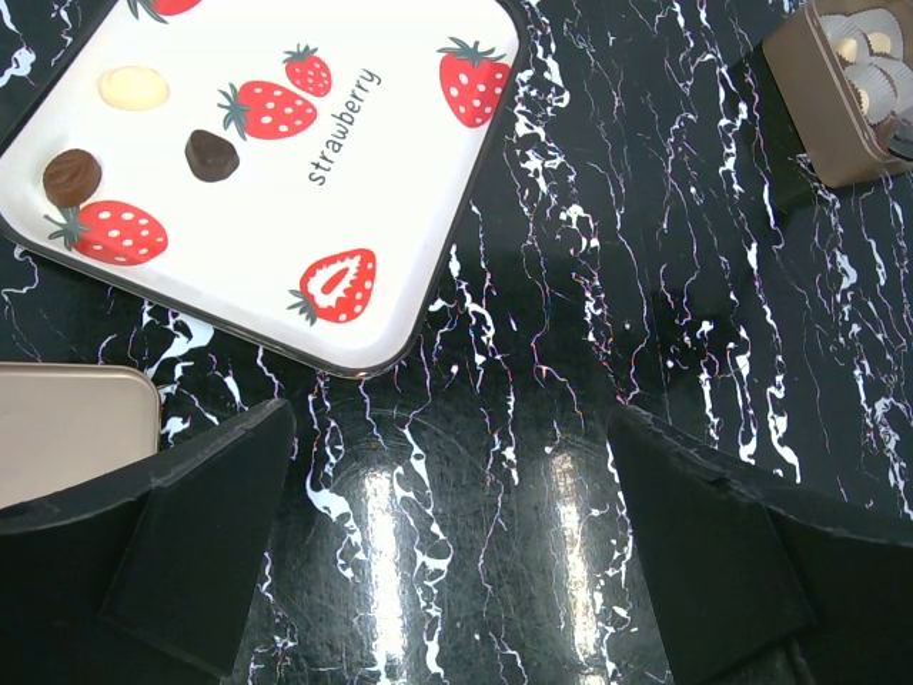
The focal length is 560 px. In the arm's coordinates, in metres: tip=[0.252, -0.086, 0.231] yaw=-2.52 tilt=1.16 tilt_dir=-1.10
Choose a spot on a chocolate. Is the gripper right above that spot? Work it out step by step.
Chocolate: at (72, 179)
Going straight down, the gripper lands at: (336, 466)
Offset right in the image ≈ -0.171 m
Offset up in the image ≈ 0.160 m
Image right, in the arm's axes = (cos(yaw), sin(yaw)) = (cos(-2.52), sin(-2.52)) = (-0.813, -0.582)
Image up, in the arm's axes = (-sin(yaw), cos(yaw)) = (0.582, -0.813)
Move = offset right · image right + offset up · image up = -0.171 · (-0.813, -0.582) + 0.160 · (0.582, -0.813) = (0.232, -0.031) m
New position = tip + move = (0.252, -0.086) + (0.232, -0.031) = (0.484, -0.117) m
Distance to move = √(0.232² + (-0.031)²) = 0.234 m
Lined up (within 0.02 m)? 0.234 ≥ 0.02, so no
